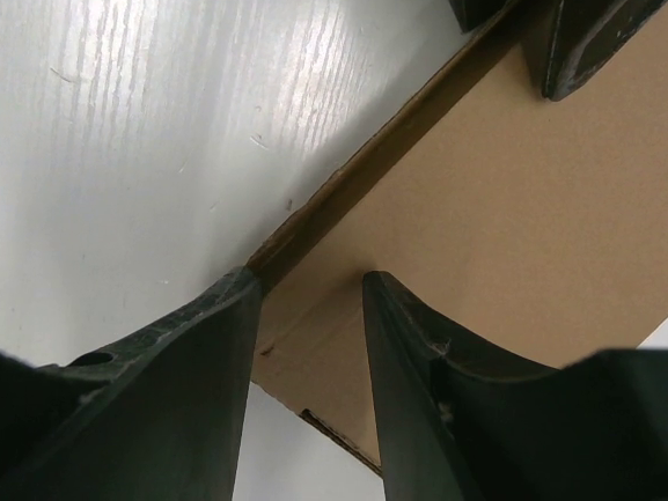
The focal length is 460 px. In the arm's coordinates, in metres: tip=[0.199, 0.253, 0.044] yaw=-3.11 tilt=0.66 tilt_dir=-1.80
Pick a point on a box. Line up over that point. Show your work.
Box: at (533, 216)
Spot straight below the gripper: (309, 276)
Offset right in the image ~ 0.080 m
Offset up in the image ~ 0.017 m
Image right, in the arm's axes = (cos(yaw), sin(yaw)) = (cos(-3.11), sin(-3.11)) = (-1.000, -0.032)
Image up, in the arm's axes = (-sin(yaw), cos(yaw)) = (0.032, -1.000)
Move = offset right * image right + offset up * image up = 0.080 * (-1.000, -0.032) + 0.017 * (0.032, -1.000) = (-0.079, -0.020) m
New position = tip + move = (0.199, 0.253) + (-0.079, -0.020) = (0.120, 0.233) m
Distance to move = sqrt((-0.079)**2 + (-0.020)**2) = 0.081 m
Lined up already (within 0.02 m)? 0.081 >= 0.02, so no
